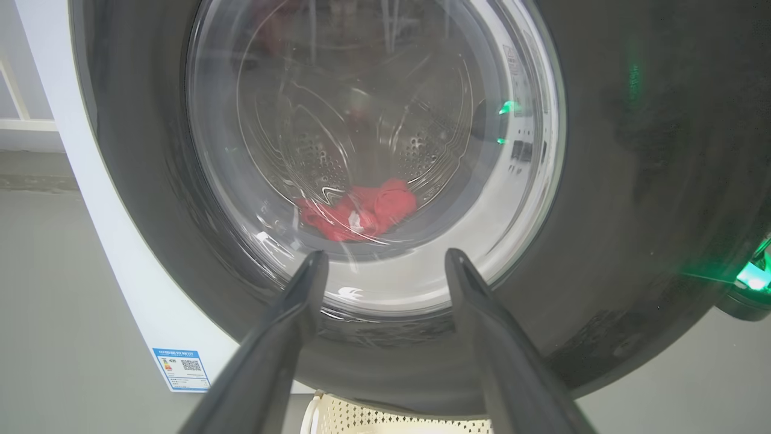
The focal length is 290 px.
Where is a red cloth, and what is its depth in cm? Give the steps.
Position in the image: (370, 208)
Edges: (311, 224), (415, 200)
Span in pixels = √((415 − 311)² + (224 − 200)²) = 107 px
Physical span ≈ 14.4 cm
Depth = focal length × physical span ÷ span in pixels = 290 × 14.4 ÷ 107 = 39.0 cm
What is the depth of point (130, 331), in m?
0.605
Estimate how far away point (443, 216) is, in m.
0.374
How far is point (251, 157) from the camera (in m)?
0.345
